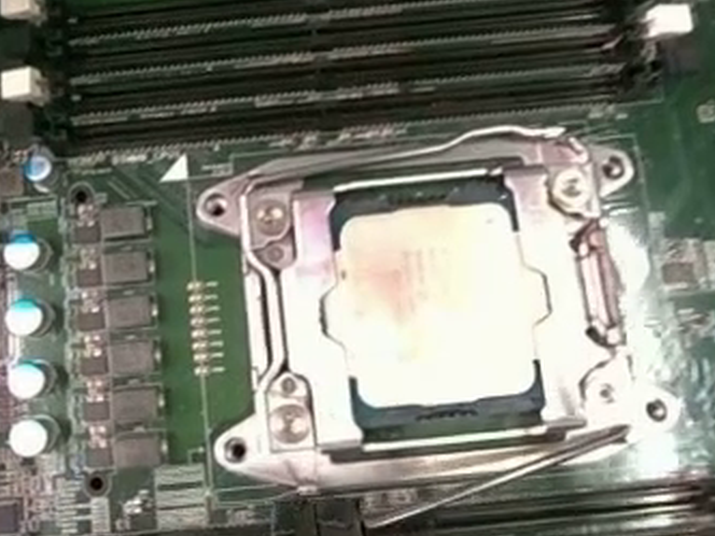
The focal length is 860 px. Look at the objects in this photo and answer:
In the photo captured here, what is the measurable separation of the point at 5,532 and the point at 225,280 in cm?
7.5

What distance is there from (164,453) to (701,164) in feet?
0.472

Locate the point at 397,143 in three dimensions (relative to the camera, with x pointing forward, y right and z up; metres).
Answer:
(0.206, 0.009, 0.030)

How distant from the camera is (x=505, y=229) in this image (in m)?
0.200

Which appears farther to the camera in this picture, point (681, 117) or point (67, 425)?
point (681, 117)

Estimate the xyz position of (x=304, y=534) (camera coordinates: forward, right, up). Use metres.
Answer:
(0.143, -0.009, -0.043)

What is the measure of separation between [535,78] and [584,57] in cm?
1.3

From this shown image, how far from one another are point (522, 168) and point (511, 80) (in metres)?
0.023

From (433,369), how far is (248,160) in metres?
0.065

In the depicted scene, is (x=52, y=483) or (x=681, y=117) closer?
(x=52, y=483)

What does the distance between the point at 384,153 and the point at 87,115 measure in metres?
0.073

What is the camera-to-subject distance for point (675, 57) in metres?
0.199

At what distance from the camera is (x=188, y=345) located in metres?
0.198

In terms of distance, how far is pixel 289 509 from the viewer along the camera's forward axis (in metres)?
0.153

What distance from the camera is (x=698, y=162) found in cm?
21.3

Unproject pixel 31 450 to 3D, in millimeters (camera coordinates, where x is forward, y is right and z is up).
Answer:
(184, -72, -40)

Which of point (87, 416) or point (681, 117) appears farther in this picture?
point (681, 117)

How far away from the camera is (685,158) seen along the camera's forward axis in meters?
0.213

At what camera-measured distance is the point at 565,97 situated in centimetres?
21.0

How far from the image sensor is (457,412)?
197 mm

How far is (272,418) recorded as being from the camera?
0.636ft
